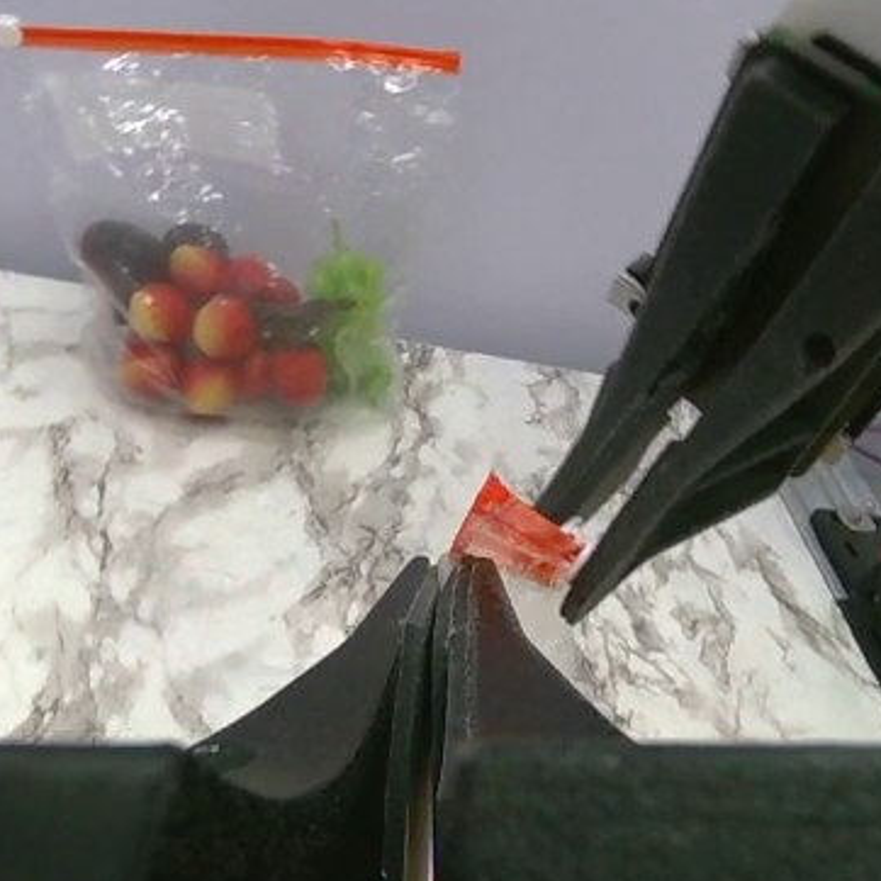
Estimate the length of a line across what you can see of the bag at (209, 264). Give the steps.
True size ≈ 22.4 cm
Edge pixels: (199, 414), (225, 37)
Apparent size = √((225 - 199)² + (414 - 37)²) = 378 px
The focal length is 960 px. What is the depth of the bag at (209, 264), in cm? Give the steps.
Distance = focal length × true size / apparent size = 960 × 22.4 / 378 = 56.9 cm
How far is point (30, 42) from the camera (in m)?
0.529
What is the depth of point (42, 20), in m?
0.639
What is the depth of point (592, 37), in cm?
68.4
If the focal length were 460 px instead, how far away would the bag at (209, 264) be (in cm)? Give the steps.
Distance = focal length × true size / apparent size = 460 × 22.4 / 378 = 27.3 cm
